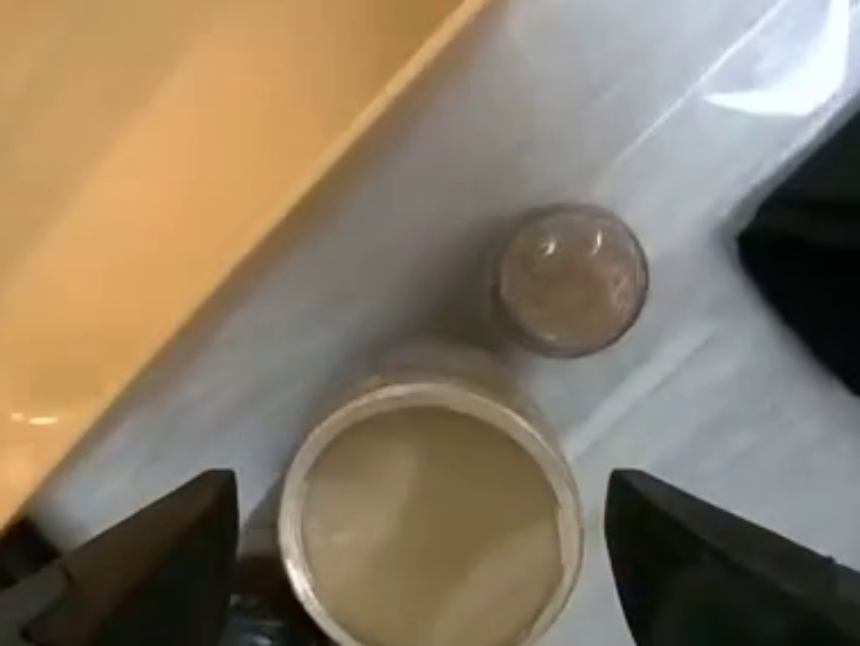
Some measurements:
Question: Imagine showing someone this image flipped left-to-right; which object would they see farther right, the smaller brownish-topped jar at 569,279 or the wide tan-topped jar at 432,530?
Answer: the wide tan-topped jar

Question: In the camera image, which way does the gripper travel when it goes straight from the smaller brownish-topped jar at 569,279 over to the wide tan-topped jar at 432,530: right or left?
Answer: left

